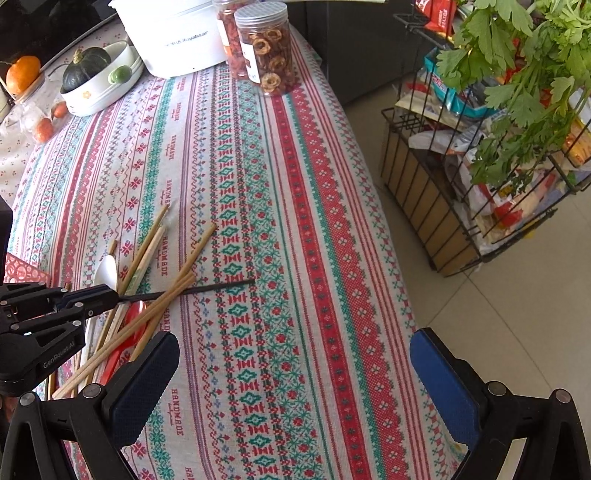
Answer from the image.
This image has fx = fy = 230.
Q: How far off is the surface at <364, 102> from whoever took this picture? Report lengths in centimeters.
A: Around 69.3 cm.
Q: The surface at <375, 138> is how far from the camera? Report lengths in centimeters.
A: Depth: 65.1 cm.
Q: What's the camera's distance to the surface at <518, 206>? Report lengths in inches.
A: Approximately 9.4 in.
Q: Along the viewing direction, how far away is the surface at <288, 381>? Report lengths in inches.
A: It's about 7.3 in away.
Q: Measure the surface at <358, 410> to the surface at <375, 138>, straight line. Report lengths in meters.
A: Roughly 0.648 m.
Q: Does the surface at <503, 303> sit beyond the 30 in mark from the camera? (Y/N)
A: N.
